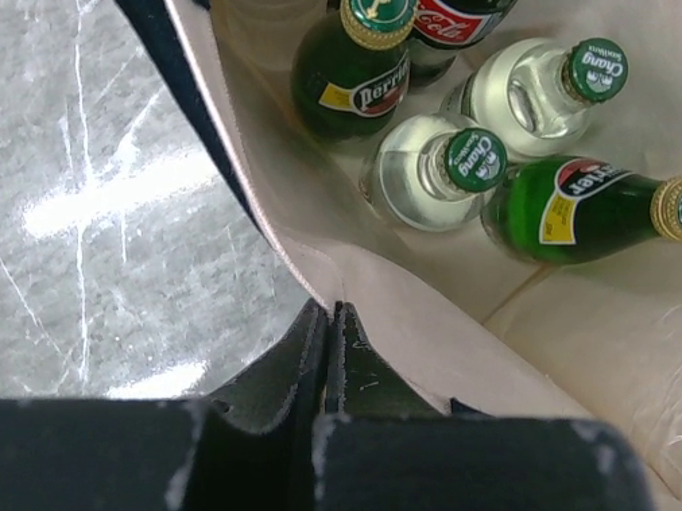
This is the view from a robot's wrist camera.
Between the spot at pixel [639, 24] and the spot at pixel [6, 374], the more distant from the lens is the spot at pixel [6, 374].
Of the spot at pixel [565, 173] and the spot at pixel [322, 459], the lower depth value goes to the spot at pixel [322, 459].
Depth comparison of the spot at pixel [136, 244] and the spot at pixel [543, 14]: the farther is the spot at pixel [136, 244].
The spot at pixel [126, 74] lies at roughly 36cm from the camera.
